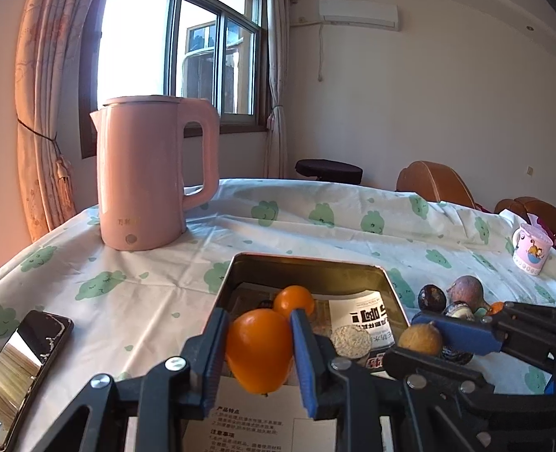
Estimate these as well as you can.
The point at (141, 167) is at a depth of 29.3 centimeters.
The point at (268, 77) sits 210.9 centimeters from the camera.
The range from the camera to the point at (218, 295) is 17.9 centimeters.
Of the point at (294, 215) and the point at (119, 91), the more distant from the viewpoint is the point at (119, 91).
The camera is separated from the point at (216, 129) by 34.7 centimeters.
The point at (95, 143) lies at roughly 81.3 centimeters from the camera.
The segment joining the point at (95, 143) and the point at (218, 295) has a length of 103.0 centimeters.
